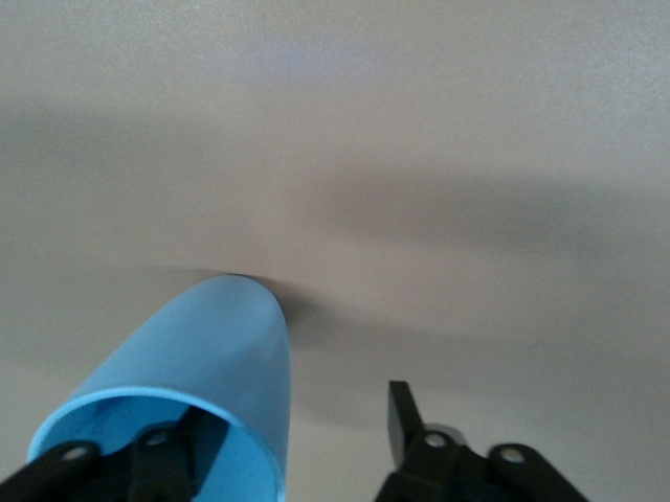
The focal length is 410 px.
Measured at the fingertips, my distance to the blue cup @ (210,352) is 5.1 centimetres.
